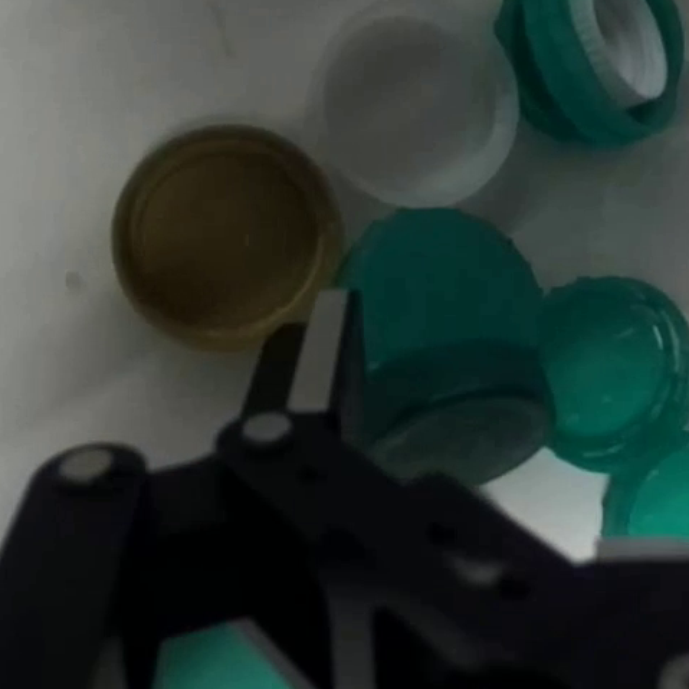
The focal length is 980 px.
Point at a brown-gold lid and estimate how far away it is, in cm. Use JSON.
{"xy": [225, 239], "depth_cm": 18.0}
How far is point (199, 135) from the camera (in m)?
0.17
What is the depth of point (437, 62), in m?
0.20
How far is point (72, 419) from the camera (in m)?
0.18
